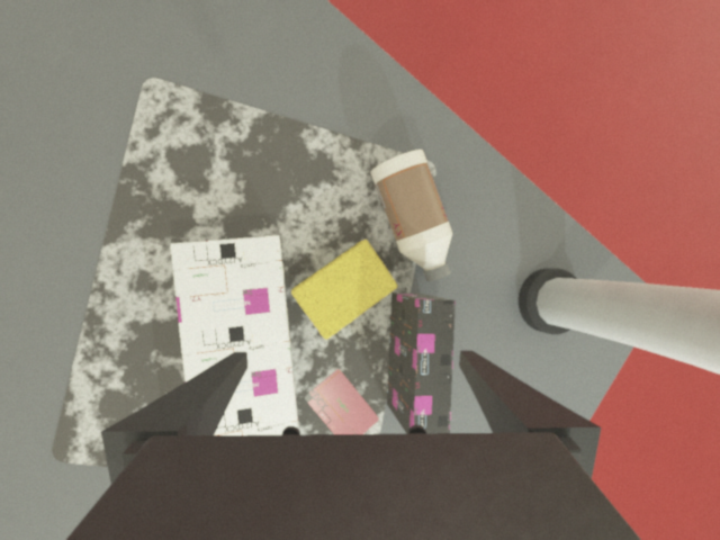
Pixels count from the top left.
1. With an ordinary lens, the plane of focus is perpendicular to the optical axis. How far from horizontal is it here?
11 degrees
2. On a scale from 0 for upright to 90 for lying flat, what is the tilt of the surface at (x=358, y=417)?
90 degrees
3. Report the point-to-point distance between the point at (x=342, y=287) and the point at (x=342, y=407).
0.156 m
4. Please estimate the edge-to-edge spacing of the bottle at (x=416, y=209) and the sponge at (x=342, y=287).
0.027 m
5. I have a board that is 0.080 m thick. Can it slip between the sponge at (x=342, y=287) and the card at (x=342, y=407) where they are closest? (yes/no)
No
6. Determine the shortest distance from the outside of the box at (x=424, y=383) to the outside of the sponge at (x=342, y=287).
0.009 m
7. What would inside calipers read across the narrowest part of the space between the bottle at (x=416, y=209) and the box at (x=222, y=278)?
0.126 m
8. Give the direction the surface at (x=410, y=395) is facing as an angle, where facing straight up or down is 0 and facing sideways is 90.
88 degrees
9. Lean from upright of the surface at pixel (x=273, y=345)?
90 degrees
